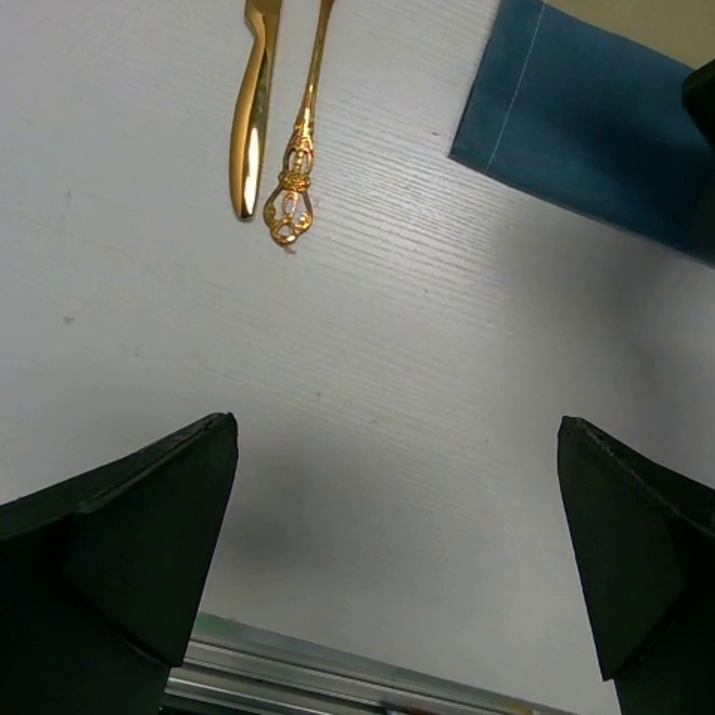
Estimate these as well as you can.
Q1. Should the hand be moved left or right to match up with the gleaming gold metal fork at (288,212)?
A1. Left.

Q2. What's the depth of the gleaming gold metal fork at (288,212) in this frame?
A2. About 31.2 cm.

